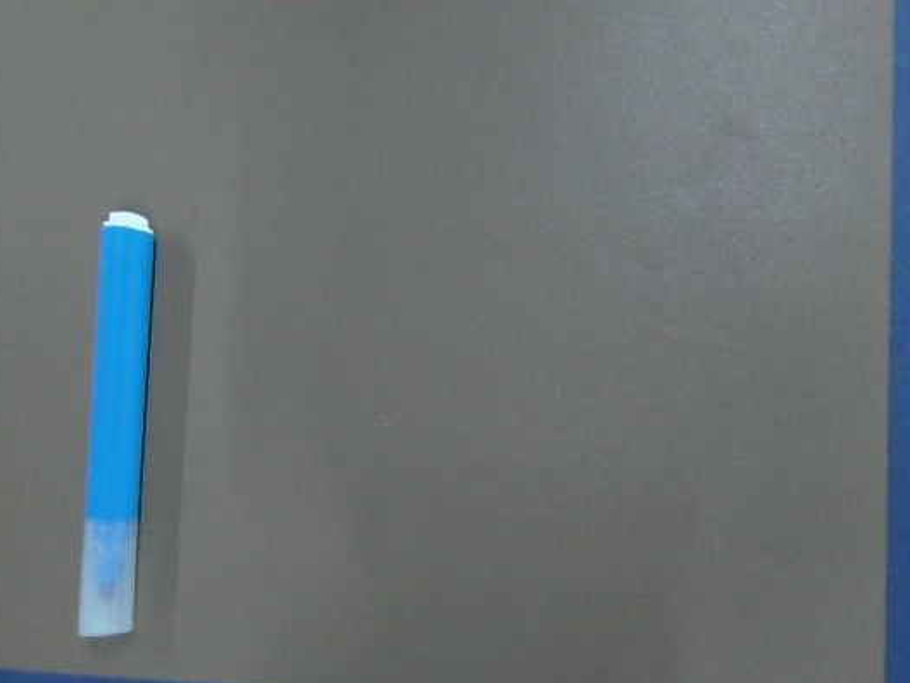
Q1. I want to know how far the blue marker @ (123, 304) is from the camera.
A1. Approximately 254 millimetres.

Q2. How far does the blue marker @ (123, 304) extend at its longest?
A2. Approximately 134 millimetres.

